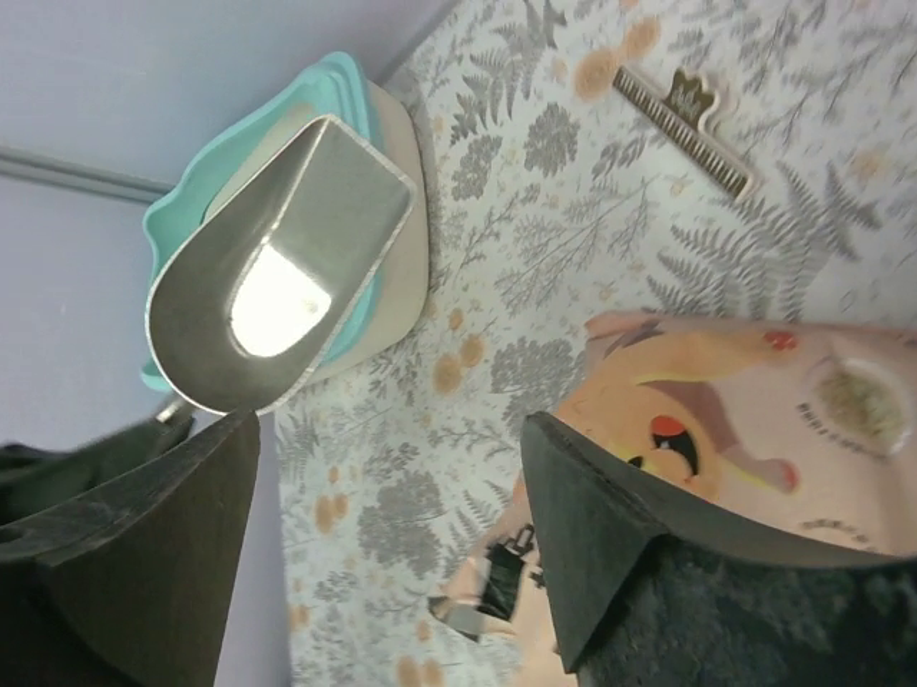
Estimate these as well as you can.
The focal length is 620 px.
* **gripper advance to level with the scoop at (258, 286):** 12.6cm
* **required lateral move for the scoop at (258, 286):** left
